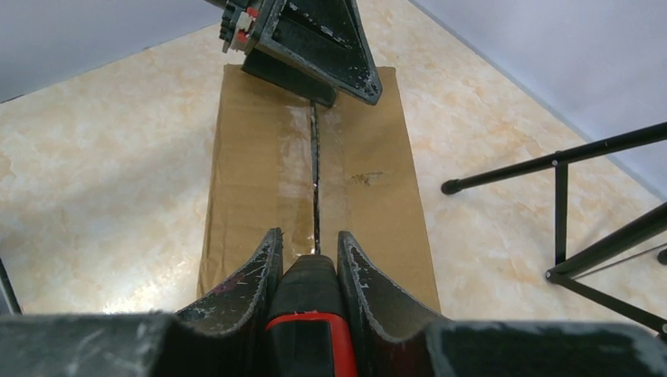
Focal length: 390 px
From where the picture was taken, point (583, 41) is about 54 centimetres away.
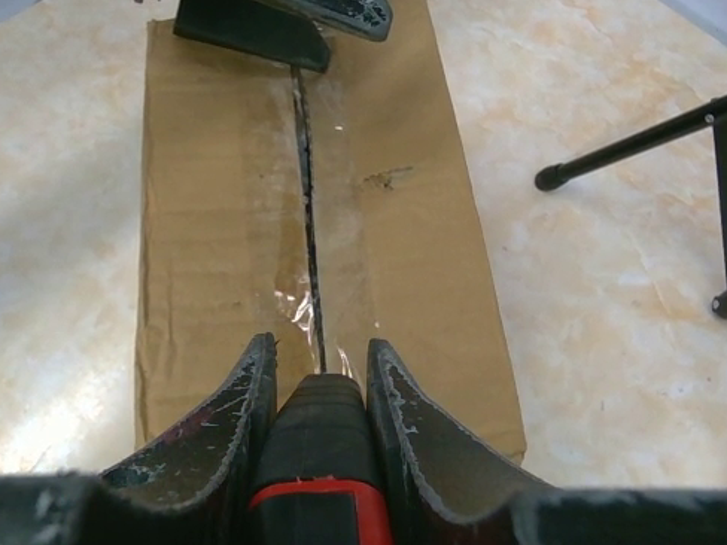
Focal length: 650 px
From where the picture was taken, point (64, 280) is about 46 centimetres away.
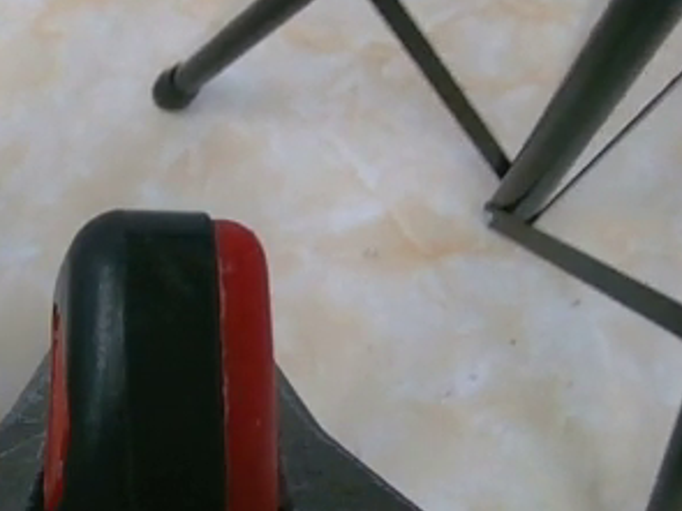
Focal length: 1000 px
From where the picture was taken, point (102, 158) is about 44 centimetres away.
